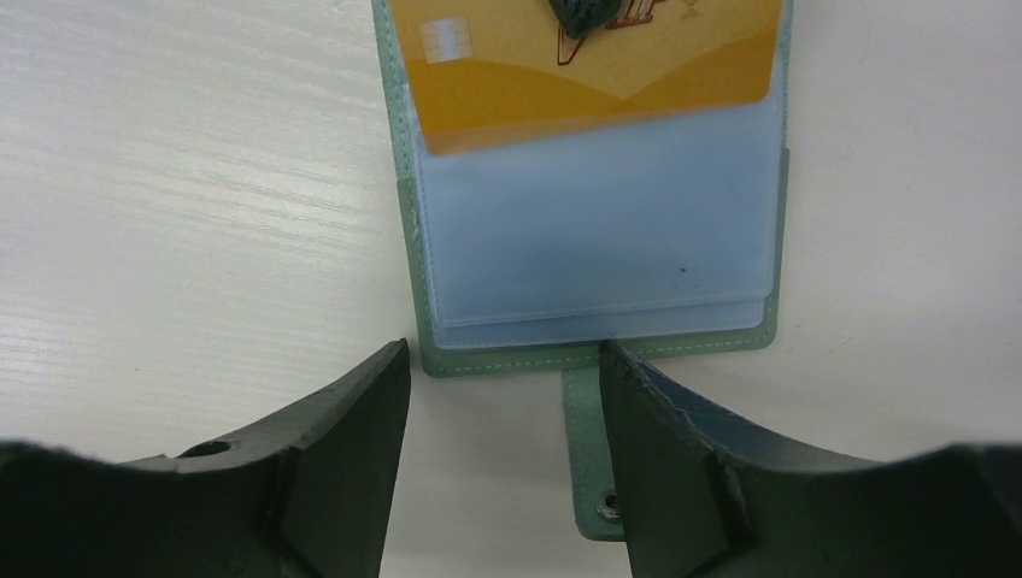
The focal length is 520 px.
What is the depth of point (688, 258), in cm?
13.9
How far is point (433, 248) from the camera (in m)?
0.14
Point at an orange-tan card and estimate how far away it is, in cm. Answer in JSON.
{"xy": [512, 83], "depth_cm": 12.0}
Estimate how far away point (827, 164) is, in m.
0.14
